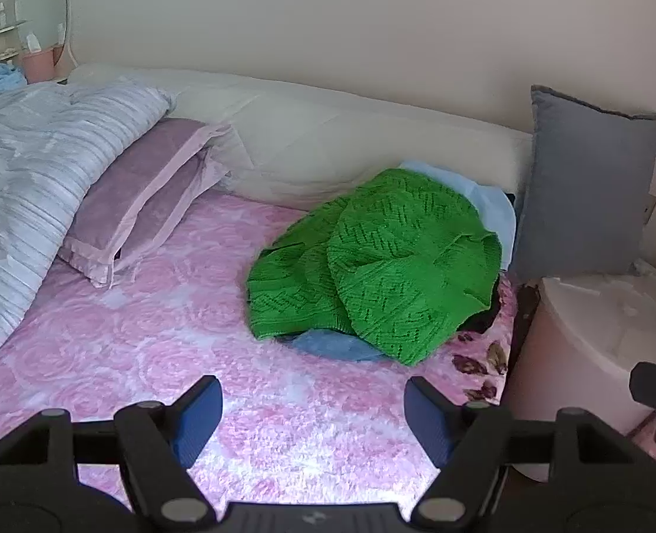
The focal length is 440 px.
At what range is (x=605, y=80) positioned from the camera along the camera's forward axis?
0.798 m

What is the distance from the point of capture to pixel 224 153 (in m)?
1.005

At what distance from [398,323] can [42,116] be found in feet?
2.840

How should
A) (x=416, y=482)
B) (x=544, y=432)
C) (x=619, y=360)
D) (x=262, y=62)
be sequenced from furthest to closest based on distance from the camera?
(x=262, y=62)
(x=619, y=360)
(x=416, y=482)
(x=544, y=432)

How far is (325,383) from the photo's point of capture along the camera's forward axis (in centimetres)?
65.1

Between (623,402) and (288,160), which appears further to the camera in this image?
(288,160)

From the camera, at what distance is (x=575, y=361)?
735mm

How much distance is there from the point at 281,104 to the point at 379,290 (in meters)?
0.552

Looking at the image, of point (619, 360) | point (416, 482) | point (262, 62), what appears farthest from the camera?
point (262, 62)

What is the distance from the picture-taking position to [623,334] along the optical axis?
73.7 cm

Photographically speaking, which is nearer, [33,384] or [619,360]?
[33,384]

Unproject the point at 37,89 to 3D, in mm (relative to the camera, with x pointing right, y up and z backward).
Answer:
(-742, 465, -883)

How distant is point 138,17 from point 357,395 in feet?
4.075

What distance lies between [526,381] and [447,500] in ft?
3.290

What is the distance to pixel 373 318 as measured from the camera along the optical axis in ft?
2.135

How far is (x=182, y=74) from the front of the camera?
105.5 centimetres

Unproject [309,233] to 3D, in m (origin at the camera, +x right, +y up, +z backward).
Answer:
(-0.035, 0.062, -0.819)

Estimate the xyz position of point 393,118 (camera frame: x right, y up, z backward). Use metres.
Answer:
(0.142, 0.321, -0.908)

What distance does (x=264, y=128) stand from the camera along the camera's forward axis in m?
0.971

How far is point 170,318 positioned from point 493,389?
1.830 ft

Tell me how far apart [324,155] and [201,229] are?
31.6 cm

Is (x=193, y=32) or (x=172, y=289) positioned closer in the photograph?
(x=172, y=289)

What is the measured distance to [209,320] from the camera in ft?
2.436
